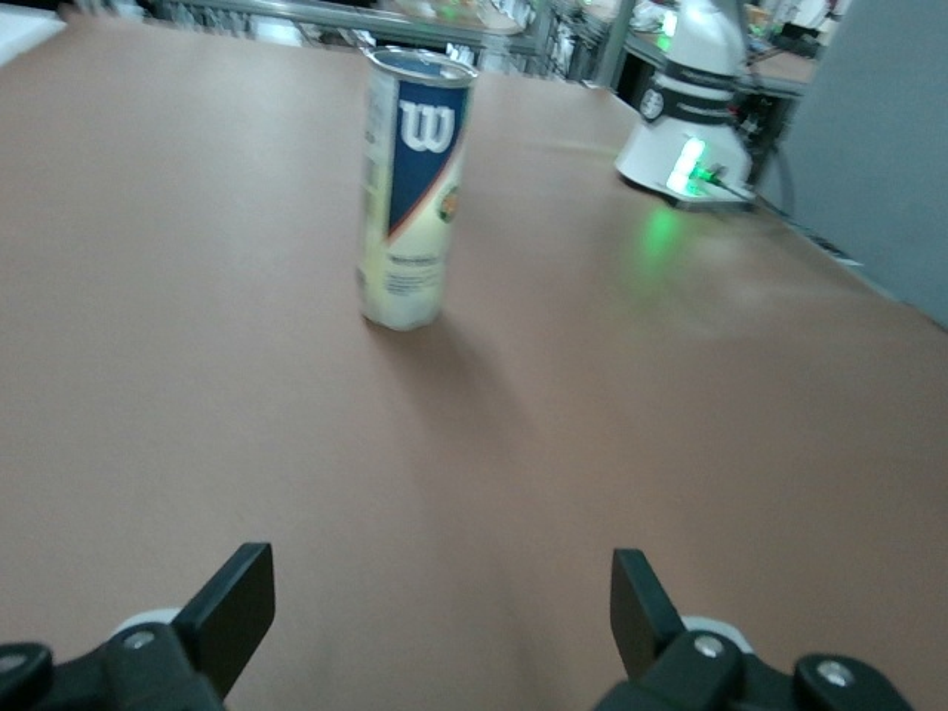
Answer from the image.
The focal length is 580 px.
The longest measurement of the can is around 21.7 cm.
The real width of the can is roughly 7.1 cm.
